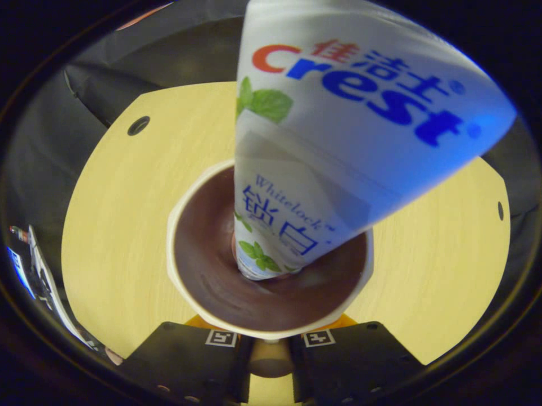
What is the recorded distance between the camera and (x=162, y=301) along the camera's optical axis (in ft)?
0.69

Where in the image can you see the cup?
(269,265)

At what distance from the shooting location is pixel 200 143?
11.62 inches

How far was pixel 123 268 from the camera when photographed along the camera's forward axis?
227mm

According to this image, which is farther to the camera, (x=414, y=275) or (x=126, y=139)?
(x=126, y=139)

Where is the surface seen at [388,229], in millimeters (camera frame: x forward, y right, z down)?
(244, 189, 48)

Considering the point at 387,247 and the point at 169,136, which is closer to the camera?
the point at 387,247

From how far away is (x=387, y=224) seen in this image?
0.808ft

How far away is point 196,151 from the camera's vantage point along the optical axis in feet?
0.95

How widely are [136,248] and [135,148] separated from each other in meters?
0.25

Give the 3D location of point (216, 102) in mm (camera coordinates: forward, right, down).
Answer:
(329, -119, -252)

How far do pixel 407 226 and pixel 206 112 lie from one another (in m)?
0.46

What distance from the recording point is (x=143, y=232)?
248 millimetres

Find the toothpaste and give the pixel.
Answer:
(325, 146)

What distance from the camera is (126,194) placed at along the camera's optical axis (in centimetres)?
27.2

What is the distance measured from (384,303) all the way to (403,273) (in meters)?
0.07

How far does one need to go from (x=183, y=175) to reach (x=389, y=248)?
366mm

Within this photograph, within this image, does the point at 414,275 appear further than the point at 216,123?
No

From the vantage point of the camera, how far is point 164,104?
0.34 meters
